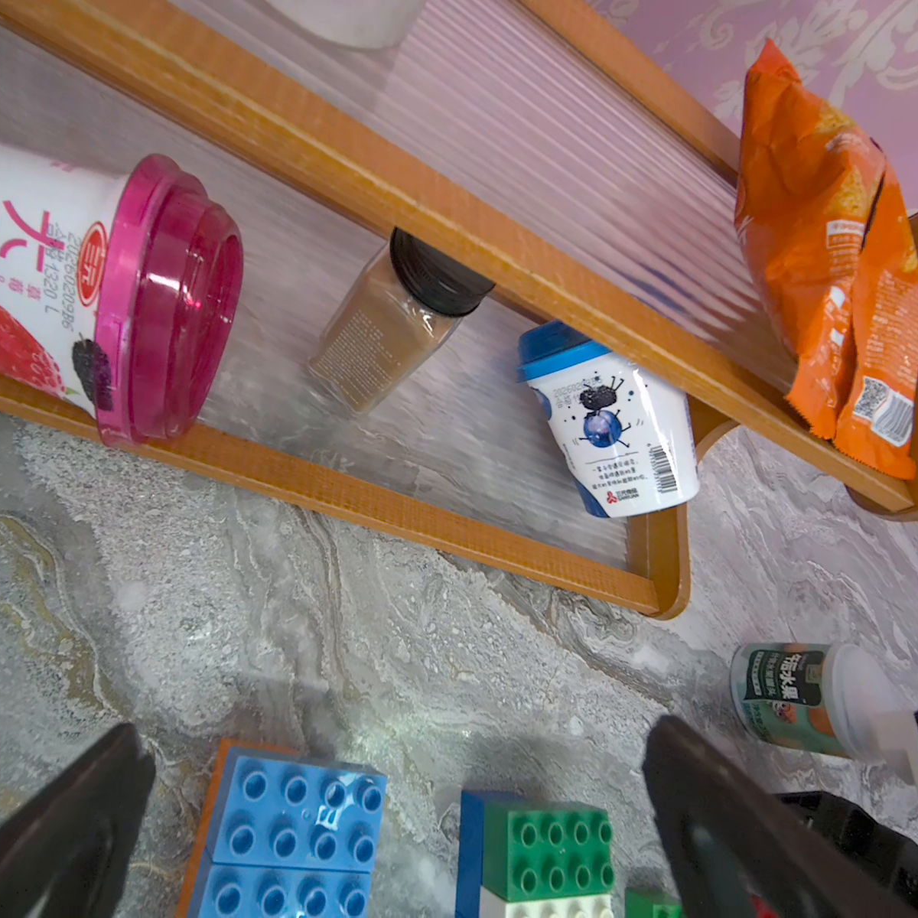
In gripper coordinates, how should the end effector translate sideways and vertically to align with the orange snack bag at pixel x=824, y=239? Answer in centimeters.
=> Aligning the claw with the orange snack bag at pixel x=824, y=239 in the gripper frame takes 15.3 cm right and 6.8 cm up.
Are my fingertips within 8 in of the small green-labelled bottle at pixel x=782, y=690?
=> Nope.
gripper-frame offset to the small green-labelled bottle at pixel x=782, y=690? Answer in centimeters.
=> Go 26.3 cm right, 20.8 cm down and 18.3 cm forward.
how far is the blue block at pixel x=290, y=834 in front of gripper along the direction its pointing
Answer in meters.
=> About 0.048 m along the axis.
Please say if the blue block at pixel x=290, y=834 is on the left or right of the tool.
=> Left.
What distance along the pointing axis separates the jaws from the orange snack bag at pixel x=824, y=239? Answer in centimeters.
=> 13.5 cm ahead.
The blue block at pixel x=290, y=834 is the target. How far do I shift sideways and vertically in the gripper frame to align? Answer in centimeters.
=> The alignment correction needed for the blue block at pixel x=290, y=834 in the end effector's frame is 4.0 cm left and 11.6 cm down.
